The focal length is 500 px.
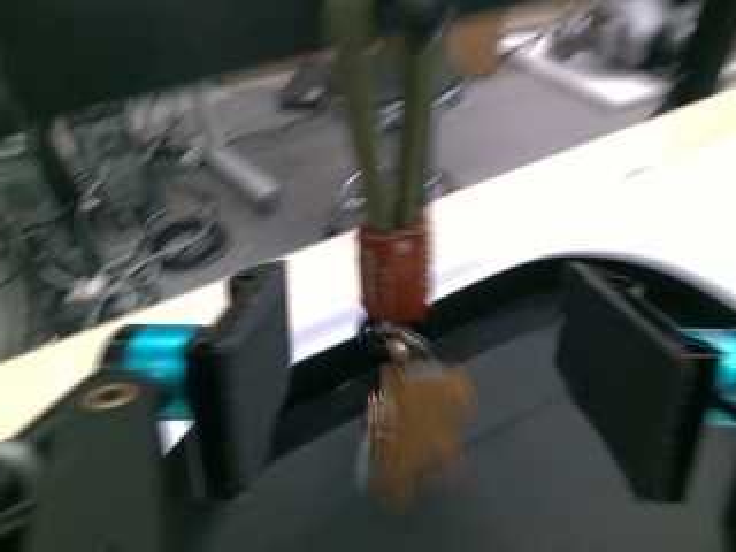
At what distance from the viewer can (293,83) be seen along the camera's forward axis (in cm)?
227.3

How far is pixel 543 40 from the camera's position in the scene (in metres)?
2.465

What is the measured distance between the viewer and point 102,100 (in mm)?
100

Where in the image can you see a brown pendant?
[419, 426]

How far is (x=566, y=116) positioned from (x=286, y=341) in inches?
82.59

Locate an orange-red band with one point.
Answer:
[392, 270]

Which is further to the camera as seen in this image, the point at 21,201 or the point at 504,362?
the point at 21,201

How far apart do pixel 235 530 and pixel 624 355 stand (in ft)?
0.587

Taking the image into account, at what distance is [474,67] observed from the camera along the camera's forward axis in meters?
2.212

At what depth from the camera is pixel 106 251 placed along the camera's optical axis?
143.0 centimetres

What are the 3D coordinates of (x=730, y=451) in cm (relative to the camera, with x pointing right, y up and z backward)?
(15.6, -7.6, -21.1)

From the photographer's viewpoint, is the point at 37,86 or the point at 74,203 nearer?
the point at 37,86

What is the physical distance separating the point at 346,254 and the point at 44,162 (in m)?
1.172

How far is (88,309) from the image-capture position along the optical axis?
4.104 ft

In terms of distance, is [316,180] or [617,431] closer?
[617,431]

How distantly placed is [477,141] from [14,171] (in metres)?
1.419

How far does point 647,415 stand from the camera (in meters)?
0.077

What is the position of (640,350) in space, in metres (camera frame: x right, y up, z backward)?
(0.044, -0.012, -0.080)

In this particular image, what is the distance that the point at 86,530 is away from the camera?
46 millimetres
